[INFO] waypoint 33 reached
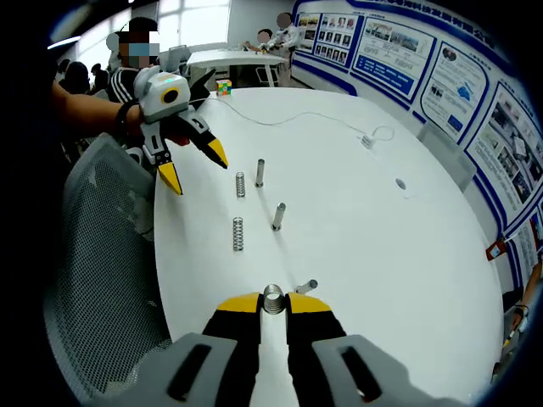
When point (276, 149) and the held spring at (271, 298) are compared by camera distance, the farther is point (276, 149).
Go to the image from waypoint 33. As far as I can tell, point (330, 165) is 399 millimeters from the camera.
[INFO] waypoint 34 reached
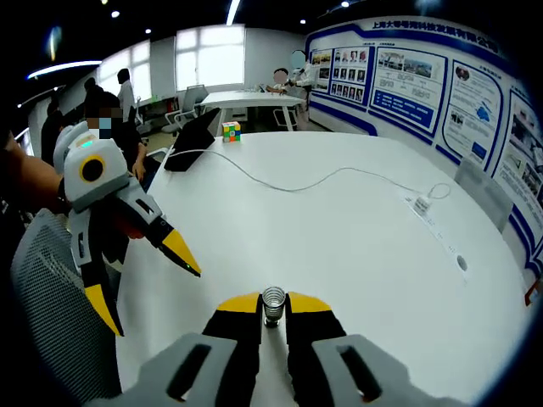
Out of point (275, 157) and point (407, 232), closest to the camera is point (407, 232).
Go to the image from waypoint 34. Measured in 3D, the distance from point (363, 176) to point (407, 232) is 192 millimeters.
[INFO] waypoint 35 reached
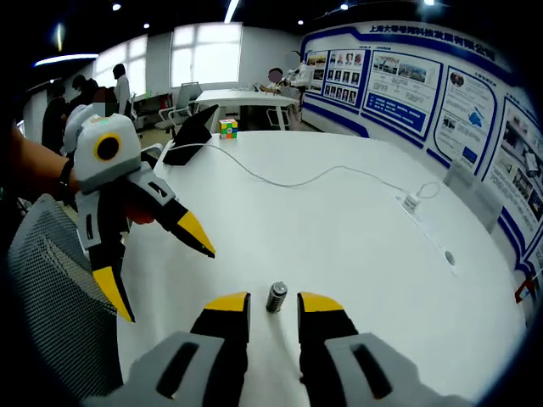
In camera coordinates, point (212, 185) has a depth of 342 millimeters.
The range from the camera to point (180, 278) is 188 millimeters.
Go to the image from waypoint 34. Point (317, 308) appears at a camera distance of 80 millimeters.
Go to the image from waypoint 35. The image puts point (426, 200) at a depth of 410 millimeters.
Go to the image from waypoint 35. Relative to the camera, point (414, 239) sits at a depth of 280 millimeters.
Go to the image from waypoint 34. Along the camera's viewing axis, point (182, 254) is 140 millimeters out.
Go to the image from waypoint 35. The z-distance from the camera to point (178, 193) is 311 millimeters.
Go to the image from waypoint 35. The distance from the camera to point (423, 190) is 459 millimeters.
